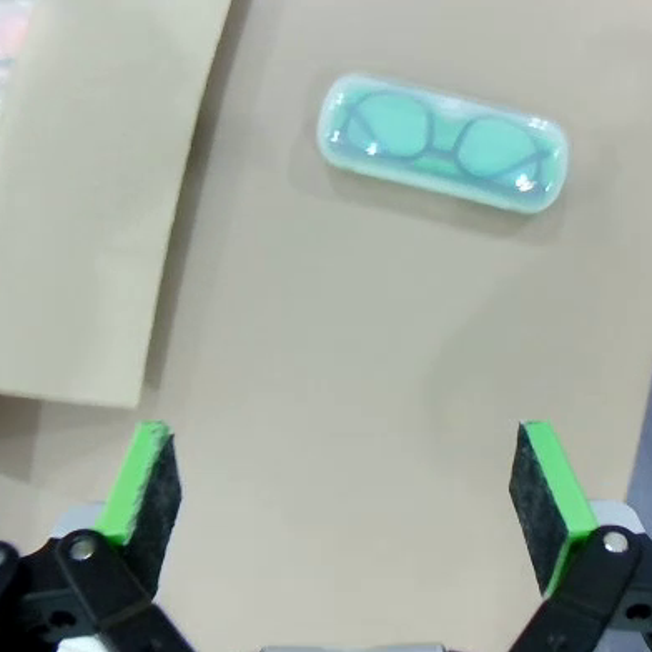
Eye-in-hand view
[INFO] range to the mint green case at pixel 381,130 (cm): 37.5
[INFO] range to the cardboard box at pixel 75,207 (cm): 33.6
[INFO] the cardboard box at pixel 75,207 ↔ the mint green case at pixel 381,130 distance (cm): 20.0
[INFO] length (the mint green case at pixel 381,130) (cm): 16.2
